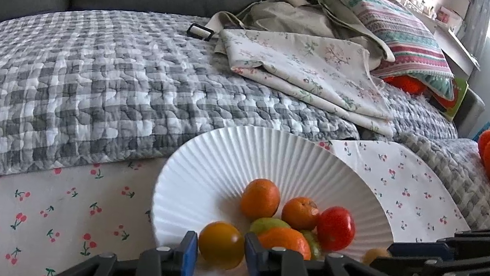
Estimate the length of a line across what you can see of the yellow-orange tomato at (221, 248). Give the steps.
Real span ≈ 2.8 cm
Edges: (221, 221), (221, 268)
Apparent span = 268 − 221 = 47 px
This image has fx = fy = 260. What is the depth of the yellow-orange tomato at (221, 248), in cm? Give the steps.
Depth = focal length × real span / apparent span = 260 × 2.8 / 47 = 15.5 cm
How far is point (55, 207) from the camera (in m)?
0.195
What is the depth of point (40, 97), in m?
0.213
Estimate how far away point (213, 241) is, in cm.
14.5
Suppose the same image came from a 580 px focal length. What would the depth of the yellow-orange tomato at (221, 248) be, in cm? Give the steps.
Depth = focal length × real span / apparent span = 580 × 2.8 / 47 = 34.6 cm
